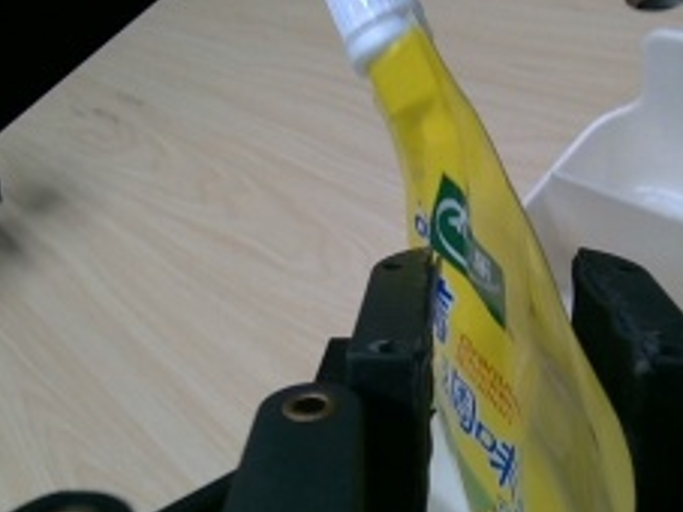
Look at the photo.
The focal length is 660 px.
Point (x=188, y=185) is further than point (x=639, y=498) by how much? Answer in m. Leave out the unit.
0.428
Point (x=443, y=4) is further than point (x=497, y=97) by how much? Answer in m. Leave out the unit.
0.094
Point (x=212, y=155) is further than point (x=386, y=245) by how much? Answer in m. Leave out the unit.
0.136
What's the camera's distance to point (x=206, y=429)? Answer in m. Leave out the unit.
0.355
